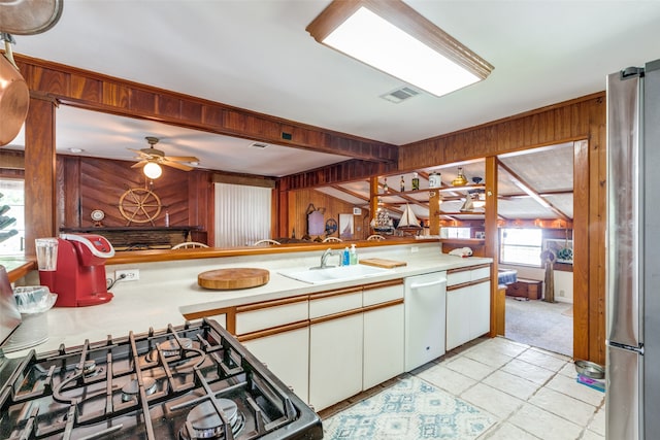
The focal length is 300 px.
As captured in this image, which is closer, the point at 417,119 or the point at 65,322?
the point at 65,322

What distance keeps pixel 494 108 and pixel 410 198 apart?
138 inches

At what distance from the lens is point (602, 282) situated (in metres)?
2.45

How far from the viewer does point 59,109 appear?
2.80 m

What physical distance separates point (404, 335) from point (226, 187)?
493cm

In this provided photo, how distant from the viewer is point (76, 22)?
1.61m

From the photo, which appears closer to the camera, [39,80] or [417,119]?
[39,80]

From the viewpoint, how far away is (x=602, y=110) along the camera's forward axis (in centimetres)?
243

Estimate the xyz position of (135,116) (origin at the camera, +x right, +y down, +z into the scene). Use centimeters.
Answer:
(-159, -84, 243)

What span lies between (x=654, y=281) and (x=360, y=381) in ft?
5.42

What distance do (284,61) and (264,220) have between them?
4.98 m

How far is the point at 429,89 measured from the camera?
83.0 inches

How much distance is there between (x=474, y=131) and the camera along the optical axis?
3299 mm

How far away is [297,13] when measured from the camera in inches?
61.3

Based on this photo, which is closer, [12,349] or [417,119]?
[12,349]

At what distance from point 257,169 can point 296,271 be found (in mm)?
4067

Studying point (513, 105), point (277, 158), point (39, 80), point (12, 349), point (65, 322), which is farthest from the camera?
point (277, 158)

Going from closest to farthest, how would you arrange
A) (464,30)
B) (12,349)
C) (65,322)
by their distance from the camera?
(12,349), (65,322), (464,30)

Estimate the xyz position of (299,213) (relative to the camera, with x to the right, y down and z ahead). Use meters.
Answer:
(-0.72, -0.15, 7.10)

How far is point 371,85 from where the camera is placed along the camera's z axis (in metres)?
2.35

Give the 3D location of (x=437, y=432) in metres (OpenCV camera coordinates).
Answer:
(0.63, 1.25, 1.75)

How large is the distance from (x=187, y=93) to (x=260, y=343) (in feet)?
6.93

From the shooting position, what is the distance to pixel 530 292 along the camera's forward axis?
5.57m
